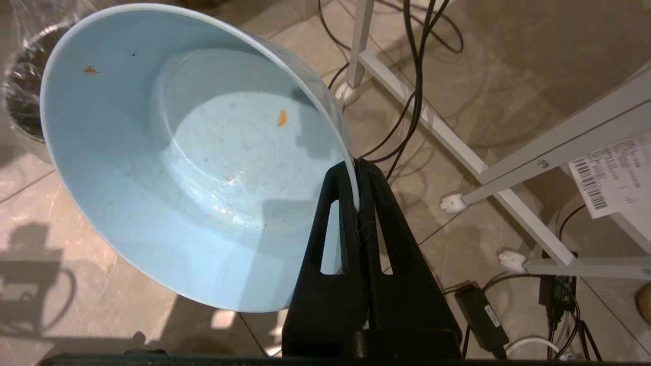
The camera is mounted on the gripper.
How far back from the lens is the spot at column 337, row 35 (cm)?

Roughly 81.0 cm

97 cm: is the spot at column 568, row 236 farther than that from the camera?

No

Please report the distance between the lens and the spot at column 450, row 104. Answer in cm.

Roughly 76.3 cm

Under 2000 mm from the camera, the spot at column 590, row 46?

Yes

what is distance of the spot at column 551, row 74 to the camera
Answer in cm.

Roughly 78.3 cm

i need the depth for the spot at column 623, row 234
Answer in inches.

Roughly 27.9 in

